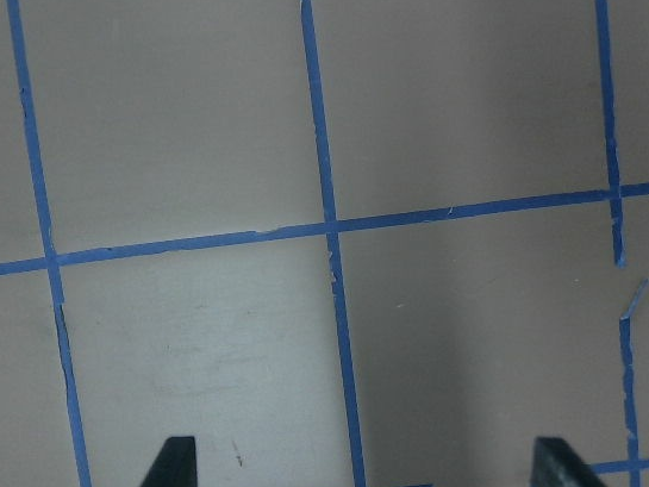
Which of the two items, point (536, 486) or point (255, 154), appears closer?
point (536, 486)

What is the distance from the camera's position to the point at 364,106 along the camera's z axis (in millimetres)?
464

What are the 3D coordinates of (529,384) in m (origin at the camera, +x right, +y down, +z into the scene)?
(0.178, 0.122, 0.481)

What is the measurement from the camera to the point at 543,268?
0.474 m

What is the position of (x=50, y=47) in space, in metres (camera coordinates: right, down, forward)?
(-0.228, -0.164, 0.459)

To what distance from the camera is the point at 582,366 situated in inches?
18.90

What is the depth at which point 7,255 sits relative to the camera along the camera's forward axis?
0.469m

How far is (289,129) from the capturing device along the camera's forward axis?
465 millimetres

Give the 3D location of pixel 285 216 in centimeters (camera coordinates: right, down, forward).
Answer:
(-3.3, -2.3, 47.0)

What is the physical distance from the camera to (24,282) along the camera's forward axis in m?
0.471

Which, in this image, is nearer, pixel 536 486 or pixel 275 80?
pixel 536 486

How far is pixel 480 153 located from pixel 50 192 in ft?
1.198

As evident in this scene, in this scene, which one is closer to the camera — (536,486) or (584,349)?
(536,486)

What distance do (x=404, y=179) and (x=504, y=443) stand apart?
248 millimetres

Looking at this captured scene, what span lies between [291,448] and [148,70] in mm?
345

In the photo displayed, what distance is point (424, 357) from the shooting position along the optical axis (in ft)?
1.570

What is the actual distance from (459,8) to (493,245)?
0.199 meters

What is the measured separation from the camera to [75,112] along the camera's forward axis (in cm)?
46.2

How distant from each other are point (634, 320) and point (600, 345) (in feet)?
0.117

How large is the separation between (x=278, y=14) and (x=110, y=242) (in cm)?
23.7

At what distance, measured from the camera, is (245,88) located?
0.462 metres
